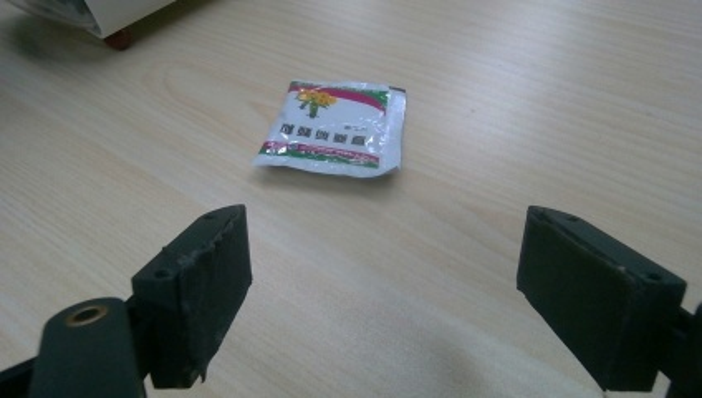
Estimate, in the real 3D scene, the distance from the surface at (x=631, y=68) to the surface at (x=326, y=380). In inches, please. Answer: It comes to 10.6 in.
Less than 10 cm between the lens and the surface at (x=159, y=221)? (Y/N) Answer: N
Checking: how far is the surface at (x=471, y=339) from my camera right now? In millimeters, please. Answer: That's 134 mm.
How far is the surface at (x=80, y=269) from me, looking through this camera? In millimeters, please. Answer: It's roughly 149 mm from the lens.
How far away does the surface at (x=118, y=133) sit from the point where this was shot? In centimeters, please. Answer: Around 19.8 cm.
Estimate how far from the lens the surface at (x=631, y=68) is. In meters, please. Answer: About 0.236 m from the camera.
